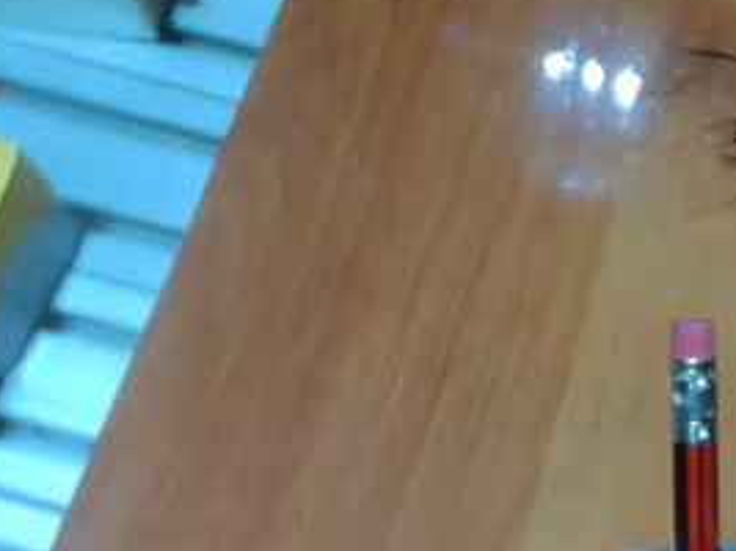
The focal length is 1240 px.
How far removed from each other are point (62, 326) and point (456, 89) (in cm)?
18.6

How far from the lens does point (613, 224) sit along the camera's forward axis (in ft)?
1.607

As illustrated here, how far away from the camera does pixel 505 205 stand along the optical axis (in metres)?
0.499

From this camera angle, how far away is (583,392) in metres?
0.463

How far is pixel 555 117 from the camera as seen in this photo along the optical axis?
51.3 centimetres

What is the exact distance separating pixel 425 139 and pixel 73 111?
5.95 inches

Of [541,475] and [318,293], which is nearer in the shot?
[541,475]

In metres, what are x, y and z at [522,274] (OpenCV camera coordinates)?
(0.060, -0.001, 0.486)

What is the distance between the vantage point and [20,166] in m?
0.466

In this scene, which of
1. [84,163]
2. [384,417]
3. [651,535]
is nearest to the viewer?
[651,535]

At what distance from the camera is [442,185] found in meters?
0.506

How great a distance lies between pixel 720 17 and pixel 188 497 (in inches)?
11.56

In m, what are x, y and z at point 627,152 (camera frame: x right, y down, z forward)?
(0.105, -0.050, 0.502)

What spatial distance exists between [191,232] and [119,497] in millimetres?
109

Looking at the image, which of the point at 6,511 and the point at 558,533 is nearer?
the point at 558,533

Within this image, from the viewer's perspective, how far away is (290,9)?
0.551 metres

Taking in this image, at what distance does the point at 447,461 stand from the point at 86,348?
15.0 centimetres

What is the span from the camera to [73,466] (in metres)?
0.480

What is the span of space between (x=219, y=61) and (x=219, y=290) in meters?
0.109

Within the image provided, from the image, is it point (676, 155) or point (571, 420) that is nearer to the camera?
point (571, 420)

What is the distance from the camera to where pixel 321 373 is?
0.480 m

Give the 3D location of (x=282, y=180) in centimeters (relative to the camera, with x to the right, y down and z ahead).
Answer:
(-3.5, -3.9, 51.6)

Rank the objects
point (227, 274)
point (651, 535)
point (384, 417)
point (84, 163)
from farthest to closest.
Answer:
point (84, 163) > point (227, 274) > point (384, 417) > point (651, 535)
